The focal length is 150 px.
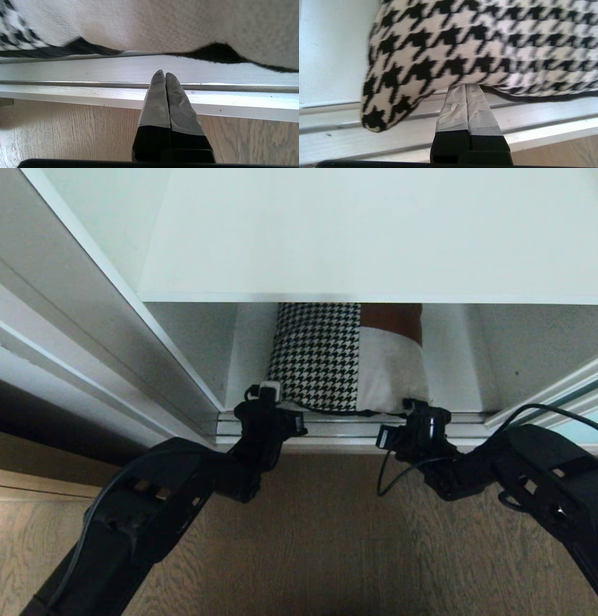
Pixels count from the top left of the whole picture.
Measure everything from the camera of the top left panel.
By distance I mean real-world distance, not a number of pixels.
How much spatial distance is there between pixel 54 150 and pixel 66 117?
0.308 ft

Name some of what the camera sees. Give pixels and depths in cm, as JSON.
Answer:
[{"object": "door track", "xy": [93, 70], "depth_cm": 20.6}]

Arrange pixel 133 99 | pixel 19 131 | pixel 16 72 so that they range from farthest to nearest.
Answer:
pixel 19 131 > pixel 16 72 > pixel 133 99

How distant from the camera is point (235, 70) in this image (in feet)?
0.473

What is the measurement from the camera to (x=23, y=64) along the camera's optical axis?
0.859ft

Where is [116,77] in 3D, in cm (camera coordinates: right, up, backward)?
(-4.4, 0.9, -19.5)

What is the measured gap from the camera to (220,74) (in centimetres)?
15.0

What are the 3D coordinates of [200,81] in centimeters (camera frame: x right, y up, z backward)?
(5.2, 0.3, -15.8)

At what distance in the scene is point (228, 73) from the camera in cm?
14.6

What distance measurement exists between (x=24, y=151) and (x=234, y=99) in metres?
0.512

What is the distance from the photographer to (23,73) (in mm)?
266

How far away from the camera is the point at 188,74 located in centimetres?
16.1

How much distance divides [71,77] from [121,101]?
0.291ft

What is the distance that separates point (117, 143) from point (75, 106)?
0.119 meters

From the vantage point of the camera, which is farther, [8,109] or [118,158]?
[8,109]

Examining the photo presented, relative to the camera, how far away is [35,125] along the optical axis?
37.6 centimetres

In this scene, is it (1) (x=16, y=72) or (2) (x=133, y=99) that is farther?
(1) (x=16, y=72)

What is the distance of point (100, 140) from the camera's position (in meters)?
0.298
